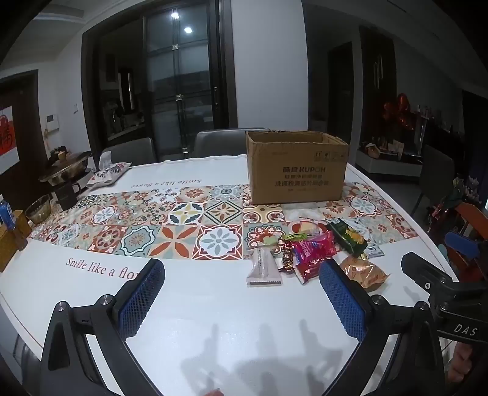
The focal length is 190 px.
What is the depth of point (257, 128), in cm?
83.3
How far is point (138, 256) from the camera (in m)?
0.316
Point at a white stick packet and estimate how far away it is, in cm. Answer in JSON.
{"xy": [264, 266], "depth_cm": 27.0}
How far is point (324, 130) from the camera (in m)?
3.248
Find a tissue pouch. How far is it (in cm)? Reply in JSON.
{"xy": [108, 172], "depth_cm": 62.2}
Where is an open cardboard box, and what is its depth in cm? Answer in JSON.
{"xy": [297, 167], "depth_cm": 39.5}
